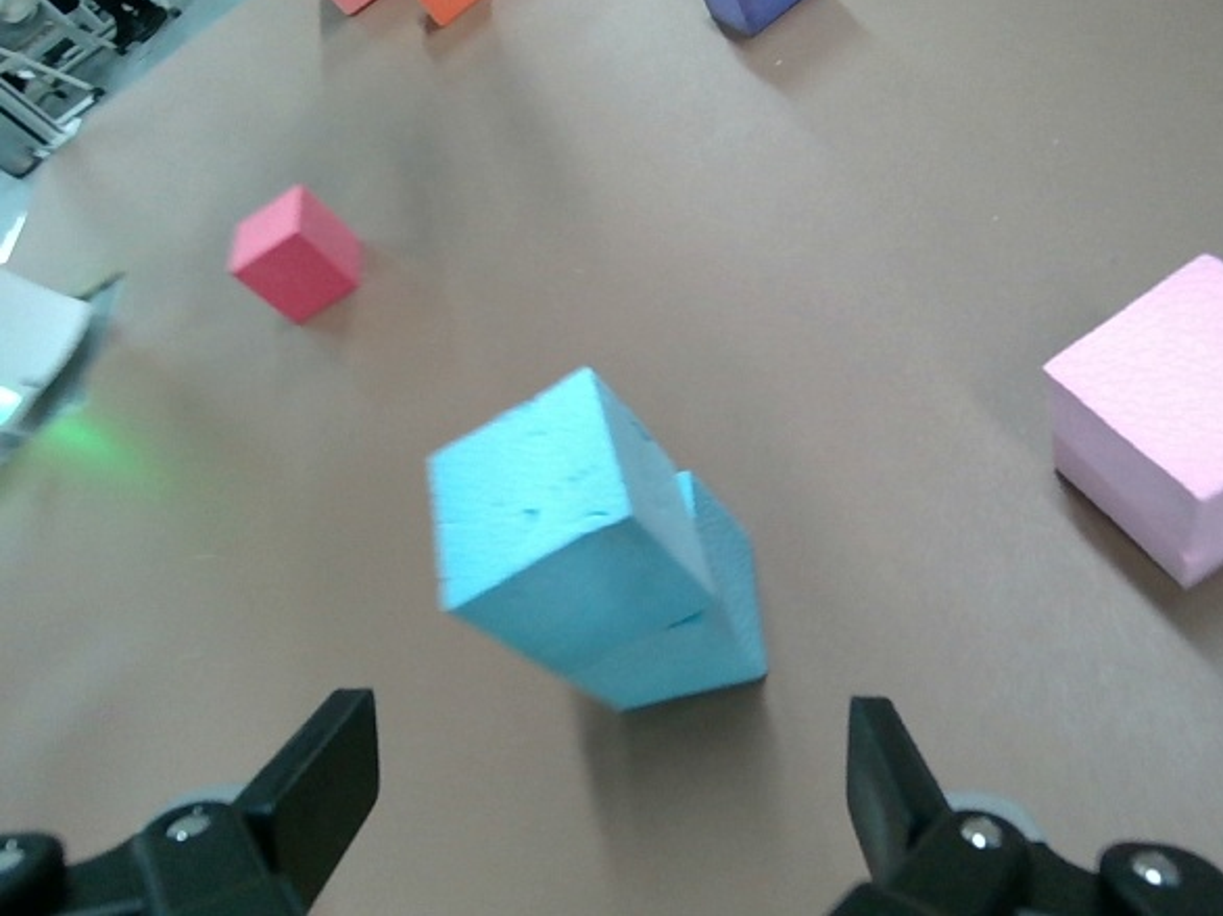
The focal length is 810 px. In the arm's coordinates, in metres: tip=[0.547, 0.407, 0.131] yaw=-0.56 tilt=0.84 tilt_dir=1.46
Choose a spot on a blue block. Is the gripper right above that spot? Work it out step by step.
Blue block: pixel (568, 545)
Where the gripper would land: (817, 811)
Error right in the image ≈ -0.025 m
Error up in the image ≈ 0.049 m
Image right, in the arm's axes = (cos(yaw), sin(yaw)) = (cos(-0.56), sin(-0.56)) = (0.847, -0.531)
Image up, in the arm's axes = (-sin(yaw), cos(yaw)) = (0.531, 0.847)
Move = error right × image right + error up × image up = -0.025 × (0.847, -0.531) + 0.049 × (0.531, 0.847) = (0.005, 0.055) m
Target = tip + move = (0.547, 0.407) + (0.005, 0.055) = (0.552, 0.462) m
Length of the move = √(0.005² + 0.055²) = 0.055 m
Lined up (within 0.02 m)? 0.055 ≥ 0.02, so no
